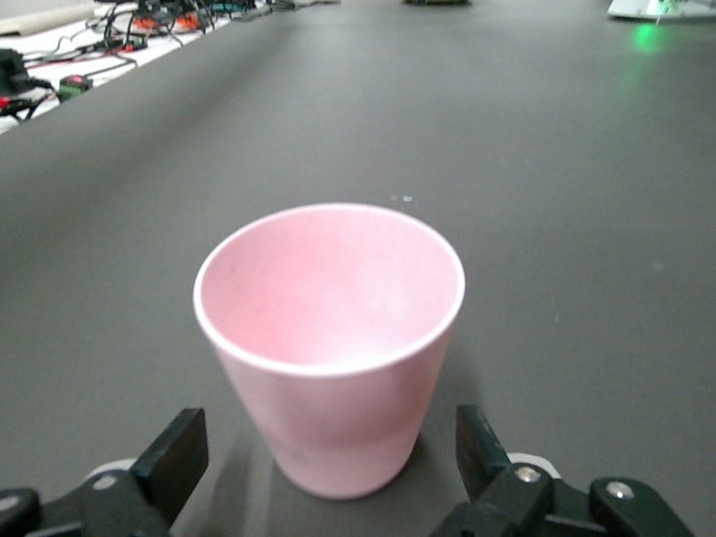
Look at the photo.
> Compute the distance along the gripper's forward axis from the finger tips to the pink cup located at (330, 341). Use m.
around 0.021 m
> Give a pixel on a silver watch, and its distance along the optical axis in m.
can't see any silver watch
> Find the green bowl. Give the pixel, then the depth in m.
not visible
